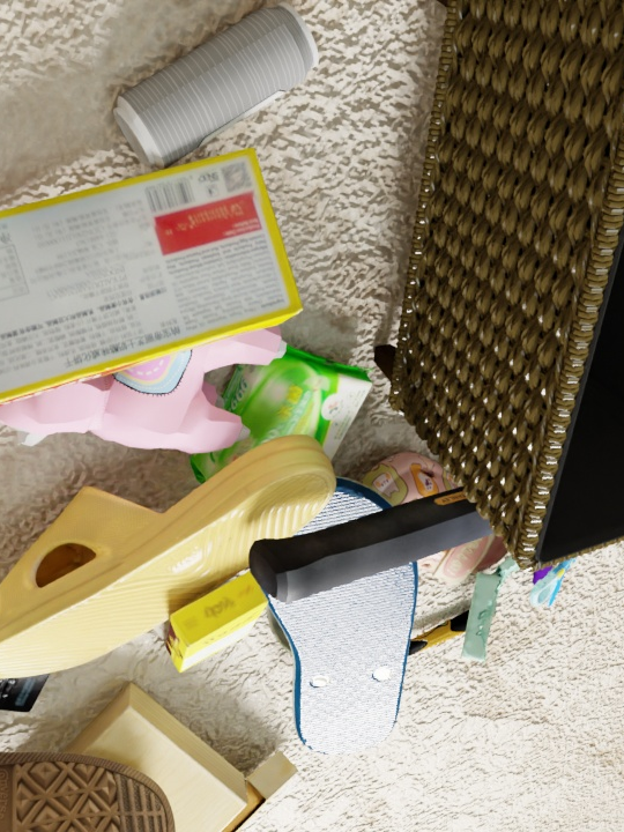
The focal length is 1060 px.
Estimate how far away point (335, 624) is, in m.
0.776
